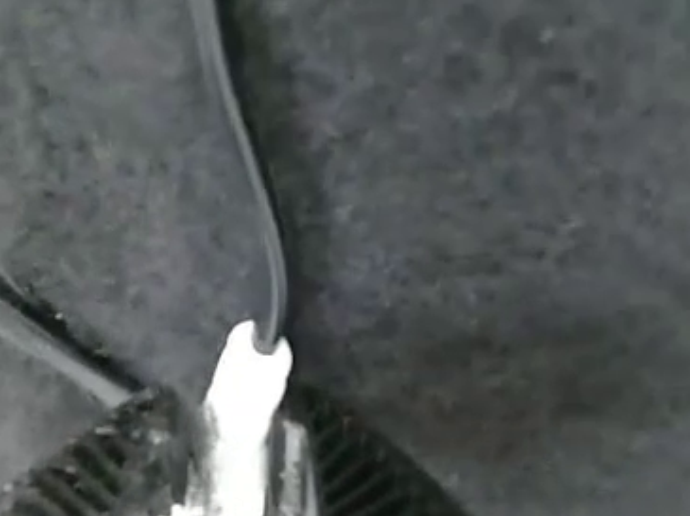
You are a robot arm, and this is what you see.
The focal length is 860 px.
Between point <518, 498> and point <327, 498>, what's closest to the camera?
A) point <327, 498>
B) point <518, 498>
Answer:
A
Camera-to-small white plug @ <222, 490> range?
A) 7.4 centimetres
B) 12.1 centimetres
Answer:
B
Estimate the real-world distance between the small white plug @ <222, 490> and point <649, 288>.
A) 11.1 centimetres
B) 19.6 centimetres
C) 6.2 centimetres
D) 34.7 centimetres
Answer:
C
